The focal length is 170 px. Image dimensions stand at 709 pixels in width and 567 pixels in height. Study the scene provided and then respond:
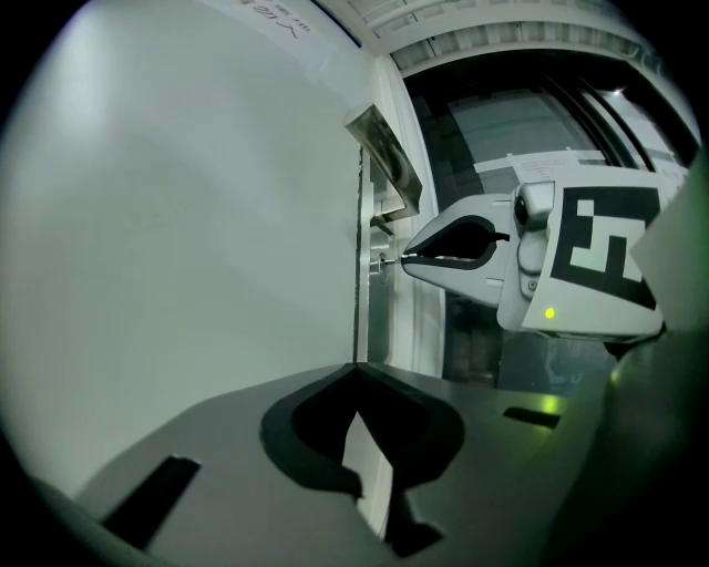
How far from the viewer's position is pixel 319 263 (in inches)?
5.32

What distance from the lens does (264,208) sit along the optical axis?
3.82 inches

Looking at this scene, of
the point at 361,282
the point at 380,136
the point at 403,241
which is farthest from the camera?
the point at 403,241

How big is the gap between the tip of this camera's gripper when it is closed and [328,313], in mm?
50

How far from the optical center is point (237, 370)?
78mm

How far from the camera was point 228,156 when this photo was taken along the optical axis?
0.244 feet

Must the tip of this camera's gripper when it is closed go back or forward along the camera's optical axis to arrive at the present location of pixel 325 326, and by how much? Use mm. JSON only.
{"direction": "forward", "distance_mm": 25}

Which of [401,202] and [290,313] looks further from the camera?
[401,202]

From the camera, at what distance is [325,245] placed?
0.461 ft

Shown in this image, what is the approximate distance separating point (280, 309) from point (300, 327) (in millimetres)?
21

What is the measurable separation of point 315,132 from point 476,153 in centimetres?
82.4

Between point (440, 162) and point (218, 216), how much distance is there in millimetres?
838

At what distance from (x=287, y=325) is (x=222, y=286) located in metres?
0.049

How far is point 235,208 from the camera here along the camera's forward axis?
0.082 metres

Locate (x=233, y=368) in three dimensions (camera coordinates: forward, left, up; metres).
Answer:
(0.076, 0.069, -0.049)

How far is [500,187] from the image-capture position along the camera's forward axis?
0.477m

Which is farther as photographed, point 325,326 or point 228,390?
point 325,326

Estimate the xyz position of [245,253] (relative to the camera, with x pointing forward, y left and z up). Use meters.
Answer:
(0.088, 0.065, 0.017)

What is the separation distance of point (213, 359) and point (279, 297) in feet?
0.178

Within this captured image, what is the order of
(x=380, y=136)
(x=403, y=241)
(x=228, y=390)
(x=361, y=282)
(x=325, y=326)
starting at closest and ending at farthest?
(x=228, y=390) → (x=380, y=136) → (x=325, y=326) → (x=361, y=282) → (x=403, y=241)

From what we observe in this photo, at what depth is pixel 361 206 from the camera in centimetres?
18.5

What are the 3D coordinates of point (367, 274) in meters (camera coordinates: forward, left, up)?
(0.171, -0.012, 0.009)

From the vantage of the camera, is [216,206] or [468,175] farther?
[468,175]

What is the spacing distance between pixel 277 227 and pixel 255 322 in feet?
0.210

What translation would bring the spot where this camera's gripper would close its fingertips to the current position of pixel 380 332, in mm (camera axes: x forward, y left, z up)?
(73, -20, -4)

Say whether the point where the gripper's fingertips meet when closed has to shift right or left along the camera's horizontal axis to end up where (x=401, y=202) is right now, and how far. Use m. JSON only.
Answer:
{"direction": "right", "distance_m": 0.044}

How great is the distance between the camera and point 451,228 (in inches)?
5.16
